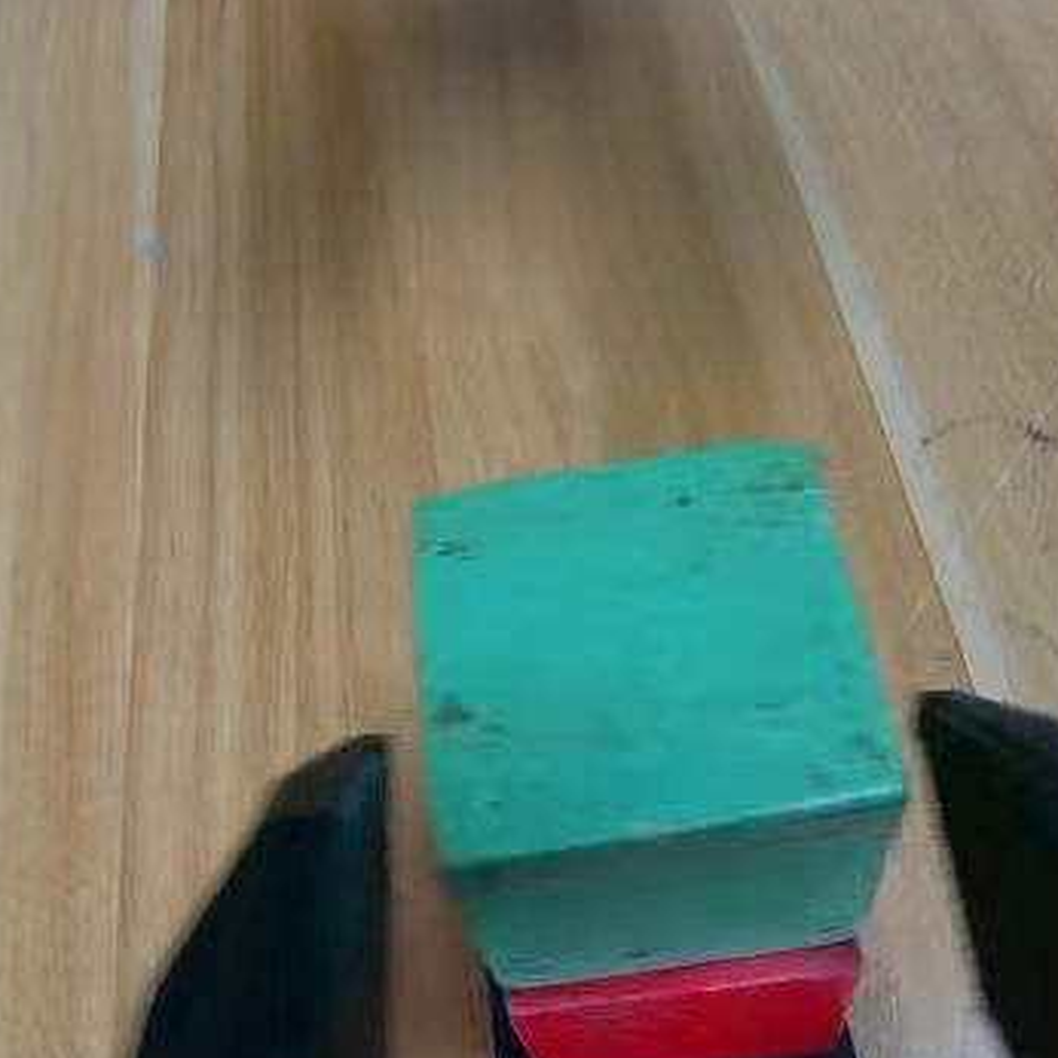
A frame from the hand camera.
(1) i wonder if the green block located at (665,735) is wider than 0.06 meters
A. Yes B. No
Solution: B
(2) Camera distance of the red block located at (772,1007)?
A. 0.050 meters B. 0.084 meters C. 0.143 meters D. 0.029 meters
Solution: C
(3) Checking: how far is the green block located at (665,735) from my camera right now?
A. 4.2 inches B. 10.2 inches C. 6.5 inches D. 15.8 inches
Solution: A
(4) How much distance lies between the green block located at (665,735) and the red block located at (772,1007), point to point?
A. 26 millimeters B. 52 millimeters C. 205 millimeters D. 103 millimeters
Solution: B
